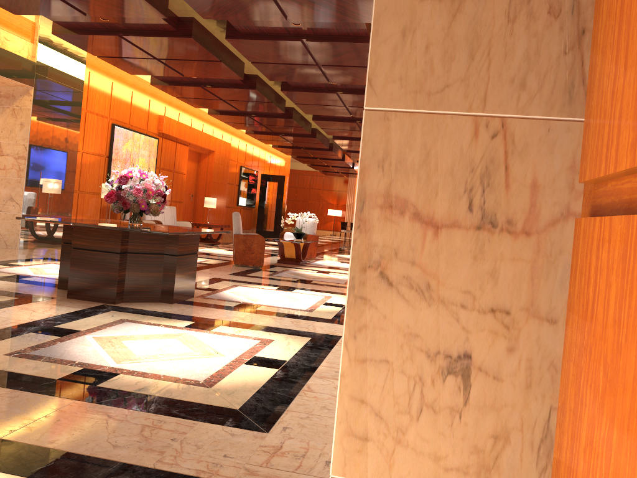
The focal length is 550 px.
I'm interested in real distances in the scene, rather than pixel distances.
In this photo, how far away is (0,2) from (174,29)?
2.09 m

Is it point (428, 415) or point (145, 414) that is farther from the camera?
point (145, 414)

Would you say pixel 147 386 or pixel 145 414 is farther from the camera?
pixel 147 386

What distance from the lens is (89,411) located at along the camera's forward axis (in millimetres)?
2594

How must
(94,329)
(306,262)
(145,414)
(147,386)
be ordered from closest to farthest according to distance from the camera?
(145,414) < (147,386) < (94,329) < (306,262)

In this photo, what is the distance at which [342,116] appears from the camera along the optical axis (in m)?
12.8

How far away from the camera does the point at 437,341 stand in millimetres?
863

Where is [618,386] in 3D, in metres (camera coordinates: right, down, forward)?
(0.30, 0.17, 0.56)

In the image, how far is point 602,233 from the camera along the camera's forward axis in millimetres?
654

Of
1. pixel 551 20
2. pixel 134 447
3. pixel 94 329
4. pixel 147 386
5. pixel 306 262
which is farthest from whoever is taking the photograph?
pixel 306 262

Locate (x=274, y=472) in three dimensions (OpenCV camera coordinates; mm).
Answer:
(-174, 1000, 2162)

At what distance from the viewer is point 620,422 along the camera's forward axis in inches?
21.5

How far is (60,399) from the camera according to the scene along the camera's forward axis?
271cm

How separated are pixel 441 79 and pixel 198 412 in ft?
7.61

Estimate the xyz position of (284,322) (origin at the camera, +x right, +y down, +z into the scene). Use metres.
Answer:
(-0.32, 0.99, 5.17)

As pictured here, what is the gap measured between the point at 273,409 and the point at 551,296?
2270 millimetres

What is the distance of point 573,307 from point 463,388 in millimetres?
217

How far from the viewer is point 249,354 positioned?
3.89 meters

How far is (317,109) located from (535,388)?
11135 millimetres

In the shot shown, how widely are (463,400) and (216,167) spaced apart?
16.8m

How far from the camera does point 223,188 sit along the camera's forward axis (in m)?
17.9

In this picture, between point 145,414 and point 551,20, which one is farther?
point 145,414

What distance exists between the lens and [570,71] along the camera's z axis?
832mm
